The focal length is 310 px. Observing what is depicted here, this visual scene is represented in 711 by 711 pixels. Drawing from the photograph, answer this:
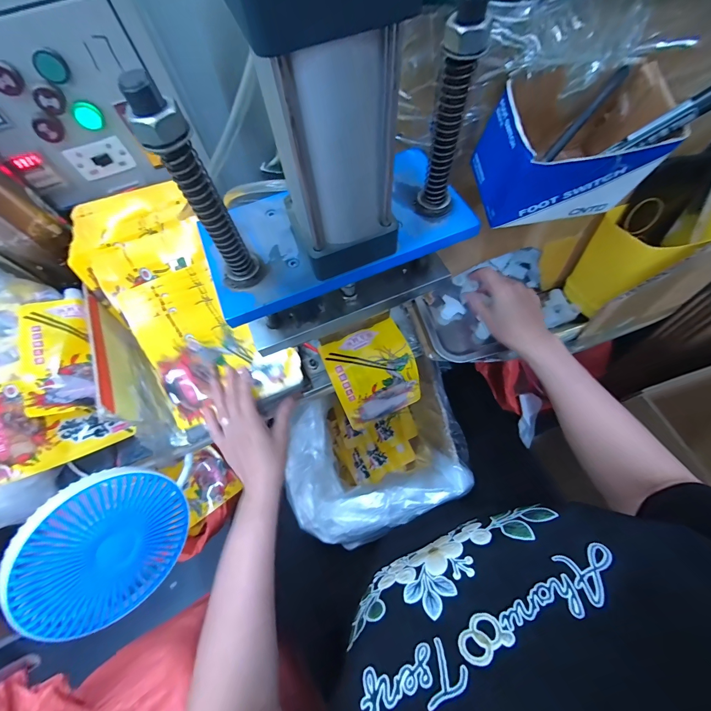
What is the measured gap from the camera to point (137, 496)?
367 millimetres

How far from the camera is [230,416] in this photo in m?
0.404

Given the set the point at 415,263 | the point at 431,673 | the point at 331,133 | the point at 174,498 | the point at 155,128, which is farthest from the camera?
the point at 174,498

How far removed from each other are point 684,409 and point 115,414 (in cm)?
153.0

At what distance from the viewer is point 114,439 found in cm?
43.2

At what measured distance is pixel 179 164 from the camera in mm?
171

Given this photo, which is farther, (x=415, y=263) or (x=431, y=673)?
(x=415, y=263)

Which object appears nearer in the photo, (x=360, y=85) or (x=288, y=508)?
(x=360, y=85)

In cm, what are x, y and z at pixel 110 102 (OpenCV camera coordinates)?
(-31.3, -32.3, 39.3)

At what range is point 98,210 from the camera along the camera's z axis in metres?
0.449

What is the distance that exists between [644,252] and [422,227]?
286 mm

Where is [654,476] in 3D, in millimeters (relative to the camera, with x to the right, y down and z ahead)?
(315, 128, 324)

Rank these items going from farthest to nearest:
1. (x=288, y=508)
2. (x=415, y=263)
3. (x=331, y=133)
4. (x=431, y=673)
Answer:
(x=288, y=508), (x=415, y=263), (x=431, y=673), (x=331, y=133)

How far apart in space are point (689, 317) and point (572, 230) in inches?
20.04

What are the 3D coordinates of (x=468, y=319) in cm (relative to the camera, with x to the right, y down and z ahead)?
(18.4, -5.9, 50.3)

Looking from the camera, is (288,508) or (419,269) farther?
(288,508)

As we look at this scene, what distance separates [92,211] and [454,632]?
2.124 feet

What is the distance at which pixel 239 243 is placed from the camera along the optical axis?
0.235 metres

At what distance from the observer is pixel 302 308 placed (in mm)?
347

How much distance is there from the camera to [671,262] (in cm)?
34.0

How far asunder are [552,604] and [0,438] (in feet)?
1.888

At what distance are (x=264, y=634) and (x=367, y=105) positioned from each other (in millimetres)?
421

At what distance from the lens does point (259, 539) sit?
32.8 cm
